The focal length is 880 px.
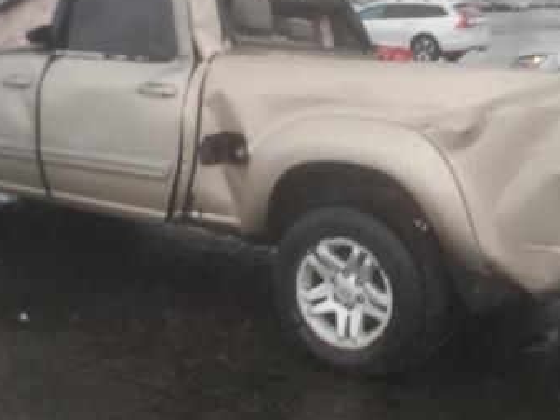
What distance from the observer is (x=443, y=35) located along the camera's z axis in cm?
2079

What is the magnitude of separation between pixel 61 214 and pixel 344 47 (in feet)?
8.35

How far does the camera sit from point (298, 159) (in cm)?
367

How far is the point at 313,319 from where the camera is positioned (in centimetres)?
382

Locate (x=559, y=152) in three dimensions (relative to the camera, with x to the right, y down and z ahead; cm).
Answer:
(100, -20, 314)

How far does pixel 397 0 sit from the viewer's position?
2195 cm

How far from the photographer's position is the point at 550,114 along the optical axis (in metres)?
3.16

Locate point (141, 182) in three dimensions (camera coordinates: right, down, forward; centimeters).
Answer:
(-67, -13, 431)

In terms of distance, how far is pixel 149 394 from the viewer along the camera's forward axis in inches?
142

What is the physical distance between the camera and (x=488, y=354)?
13.3ft

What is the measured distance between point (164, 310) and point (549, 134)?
7.46ft

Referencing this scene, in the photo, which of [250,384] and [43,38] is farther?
[43,38]

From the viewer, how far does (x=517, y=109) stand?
10.6ft

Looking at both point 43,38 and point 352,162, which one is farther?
point 43,38

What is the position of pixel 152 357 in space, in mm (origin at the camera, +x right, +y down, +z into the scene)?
(-567, 659, 3982)

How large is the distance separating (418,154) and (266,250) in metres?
2.47

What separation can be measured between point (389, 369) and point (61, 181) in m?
2.09

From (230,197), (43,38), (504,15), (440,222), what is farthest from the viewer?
(504,15)

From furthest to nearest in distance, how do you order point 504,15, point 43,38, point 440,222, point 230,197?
1. point 504,15
2. point 43,38
3. point 230,197
4. point 440,222

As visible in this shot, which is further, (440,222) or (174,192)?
(174,192)

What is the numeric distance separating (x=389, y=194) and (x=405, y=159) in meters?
0.27

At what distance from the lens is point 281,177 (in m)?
3.81

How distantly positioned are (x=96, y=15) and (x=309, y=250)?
6.27ft
